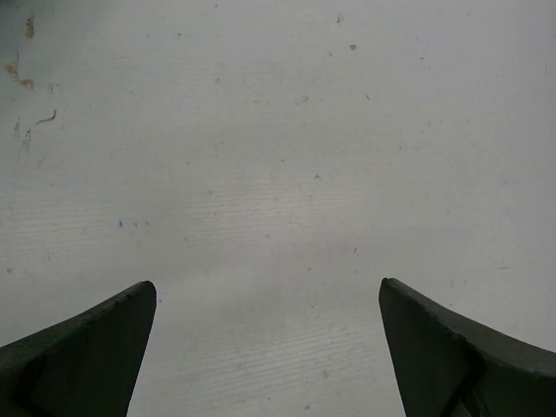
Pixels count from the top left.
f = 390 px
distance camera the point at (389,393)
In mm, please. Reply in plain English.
Roughly 320 millimetres.
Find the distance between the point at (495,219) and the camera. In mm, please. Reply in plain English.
365 millimetres, roughly.
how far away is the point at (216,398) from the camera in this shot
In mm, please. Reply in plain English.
About 286 millimetres.
